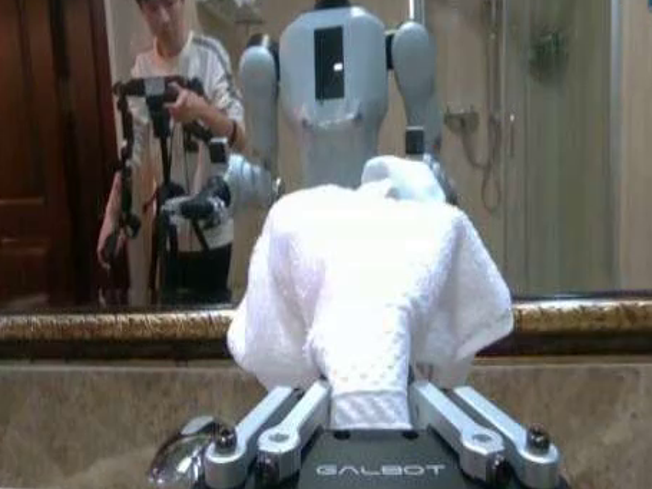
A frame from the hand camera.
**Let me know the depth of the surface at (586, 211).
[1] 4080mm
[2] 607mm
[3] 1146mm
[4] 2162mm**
4

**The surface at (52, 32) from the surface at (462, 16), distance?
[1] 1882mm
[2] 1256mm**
1

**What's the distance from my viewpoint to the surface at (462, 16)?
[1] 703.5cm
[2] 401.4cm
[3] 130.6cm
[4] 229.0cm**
4

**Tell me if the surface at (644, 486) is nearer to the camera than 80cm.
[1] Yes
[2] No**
1

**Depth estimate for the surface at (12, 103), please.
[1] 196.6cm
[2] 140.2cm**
1

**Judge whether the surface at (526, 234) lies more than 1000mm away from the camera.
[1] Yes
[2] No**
1

